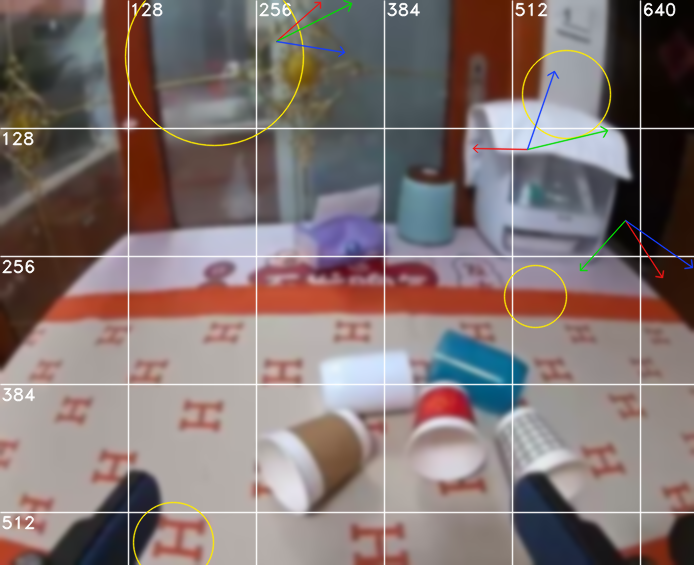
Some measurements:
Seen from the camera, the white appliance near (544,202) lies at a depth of 0.700 metres.
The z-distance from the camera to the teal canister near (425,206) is 0.754 metres.
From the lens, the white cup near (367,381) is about 0.401 metres away.
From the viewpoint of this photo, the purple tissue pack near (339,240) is 0.693 metres away.
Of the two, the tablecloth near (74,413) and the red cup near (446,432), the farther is the tablecloth.
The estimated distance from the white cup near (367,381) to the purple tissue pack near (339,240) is 0.338 metres.
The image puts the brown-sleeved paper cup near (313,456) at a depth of 0.307 metres.
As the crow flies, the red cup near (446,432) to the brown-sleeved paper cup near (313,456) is 0.116 metres.
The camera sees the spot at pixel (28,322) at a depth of 1.136 metres.
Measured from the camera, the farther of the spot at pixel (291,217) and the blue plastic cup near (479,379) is the spot at pixel (291,217).
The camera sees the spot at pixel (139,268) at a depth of 0.715 metres.
